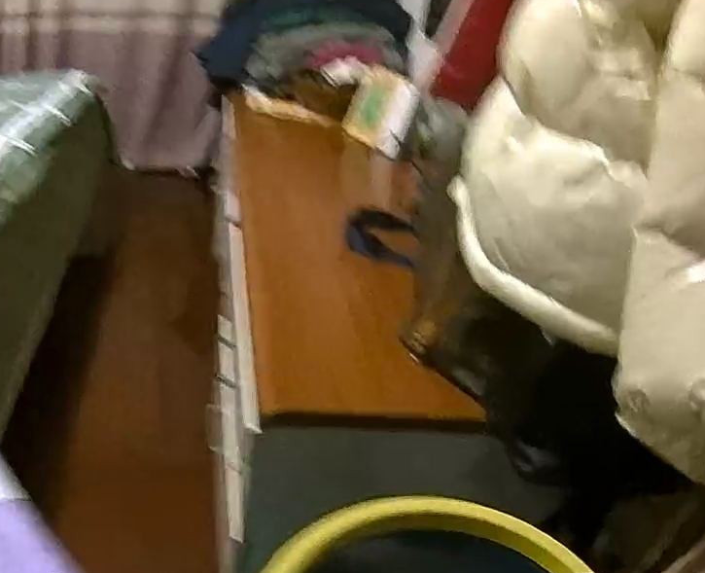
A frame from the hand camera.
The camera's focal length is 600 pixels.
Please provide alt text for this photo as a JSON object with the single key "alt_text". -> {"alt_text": "A blurry indoor view of a low cabinet with a brown wooden top, a puffy cream-coloured item on the right and a yellow rim in the foreground."}
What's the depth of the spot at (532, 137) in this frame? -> ~15.3 inches
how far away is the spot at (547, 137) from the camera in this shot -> ~14.8 inches
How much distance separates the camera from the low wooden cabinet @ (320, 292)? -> ~32.4 inches
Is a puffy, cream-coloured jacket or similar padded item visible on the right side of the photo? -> Yes, it is.
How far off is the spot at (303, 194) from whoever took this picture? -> ~45.3 inches
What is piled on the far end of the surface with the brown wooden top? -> A pile of folded fabric items is on the far end of the wooden surface.
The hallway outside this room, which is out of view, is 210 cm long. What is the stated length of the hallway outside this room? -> 210 cm
